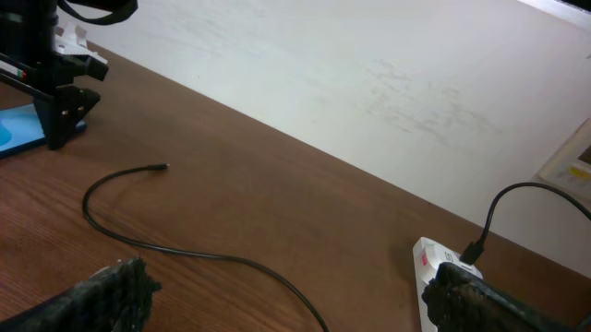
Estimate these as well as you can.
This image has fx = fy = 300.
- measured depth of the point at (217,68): 0.627 m
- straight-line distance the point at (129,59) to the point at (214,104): 0.231 m
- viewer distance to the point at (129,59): 0.669 m
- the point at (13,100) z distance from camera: 0.400 m
